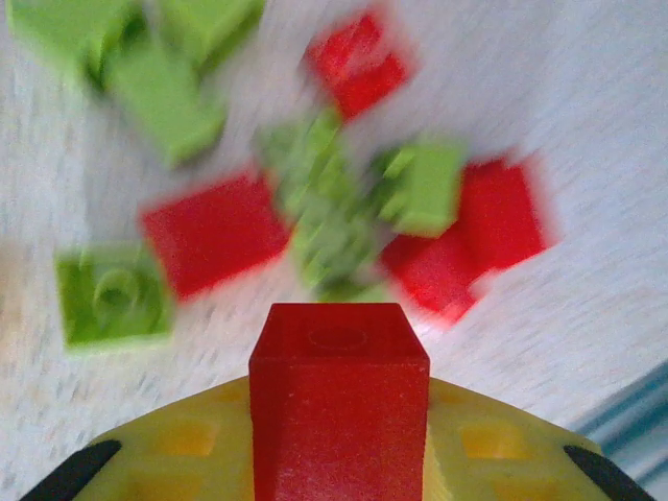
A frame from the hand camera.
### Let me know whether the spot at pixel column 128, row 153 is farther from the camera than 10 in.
no

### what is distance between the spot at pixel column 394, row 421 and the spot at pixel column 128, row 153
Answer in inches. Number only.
5

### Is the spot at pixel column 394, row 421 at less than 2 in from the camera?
no

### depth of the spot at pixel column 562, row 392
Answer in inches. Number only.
8

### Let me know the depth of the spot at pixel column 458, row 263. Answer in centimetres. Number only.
15

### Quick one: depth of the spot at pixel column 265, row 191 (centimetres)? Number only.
13

